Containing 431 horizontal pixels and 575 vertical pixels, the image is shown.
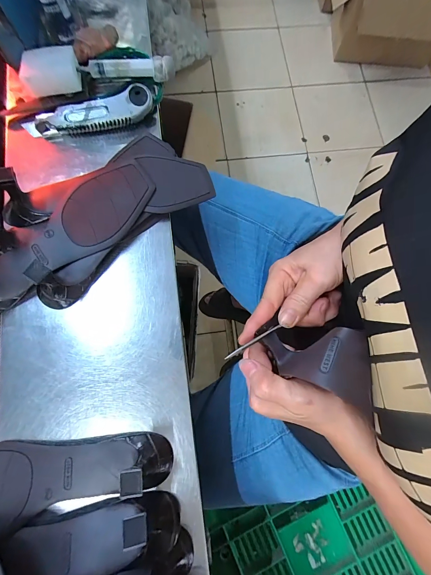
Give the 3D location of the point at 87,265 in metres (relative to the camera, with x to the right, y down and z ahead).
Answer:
(-0.144, -0.024, 0.301)

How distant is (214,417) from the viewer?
41.5 centimetres

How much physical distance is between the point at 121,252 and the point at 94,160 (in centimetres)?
13.7

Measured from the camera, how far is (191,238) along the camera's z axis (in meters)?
0.467

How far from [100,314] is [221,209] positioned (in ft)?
0.830

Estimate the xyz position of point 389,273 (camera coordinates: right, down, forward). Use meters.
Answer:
(0.110, -0.009, 0.170)

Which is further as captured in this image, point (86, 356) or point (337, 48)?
point (337, 48)

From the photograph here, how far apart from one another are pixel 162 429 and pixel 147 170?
302 millimetres

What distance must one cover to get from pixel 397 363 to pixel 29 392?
336 millimetres

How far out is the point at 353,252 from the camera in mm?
200

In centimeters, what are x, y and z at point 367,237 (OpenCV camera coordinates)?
(10.5, -3.5, 18.5)

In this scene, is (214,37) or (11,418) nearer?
(11,418)

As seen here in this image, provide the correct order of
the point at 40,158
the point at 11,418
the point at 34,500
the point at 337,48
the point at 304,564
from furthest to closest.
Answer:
the point at 337,48, the point at 304,564, the point at 40,158, the point at 11,418, the point at 34,500

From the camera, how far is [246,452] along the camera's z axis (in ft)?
1.210

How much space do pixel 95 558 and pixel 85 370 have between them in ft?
0.525

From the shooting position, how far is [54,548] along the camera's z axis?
239mm

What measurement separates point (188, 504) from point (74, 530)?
0.106 meters

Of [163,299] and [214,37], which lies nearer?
[163,299]

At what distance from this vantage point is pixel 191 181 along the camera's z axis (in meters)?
0.339

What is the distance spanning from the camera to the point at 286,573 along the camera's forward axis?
1.508ft

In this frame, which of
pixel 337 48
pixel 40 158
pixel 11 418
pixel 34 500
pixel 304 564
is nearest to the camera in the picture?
pixel 34 500

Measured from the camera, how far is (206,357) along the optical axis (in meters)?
1.109

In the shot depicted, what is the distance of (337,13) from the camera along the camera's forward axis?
4.138 feet
